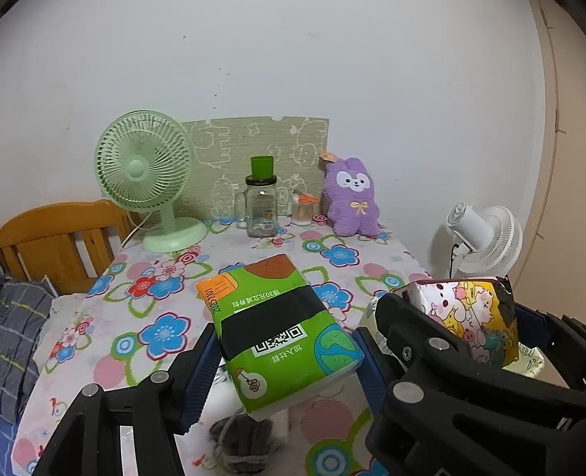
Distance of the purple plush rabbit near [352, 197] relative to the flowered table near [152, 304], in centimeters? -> That's roughly 50.0 centimeters.
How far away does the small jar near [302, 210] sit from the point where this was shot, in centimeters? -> I'd say 64.9 centimeters.
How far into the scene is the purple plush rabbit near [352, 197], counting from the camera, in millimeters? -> Looks like 607 millimeters.
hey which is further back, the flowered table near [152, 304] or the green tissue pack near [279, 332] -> I'd go with the flowered table.
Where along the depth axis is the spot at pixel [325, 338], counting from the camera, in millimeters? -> The depth is 97 millimeters.
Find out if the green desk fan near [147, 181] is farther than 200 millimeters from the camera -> Yes
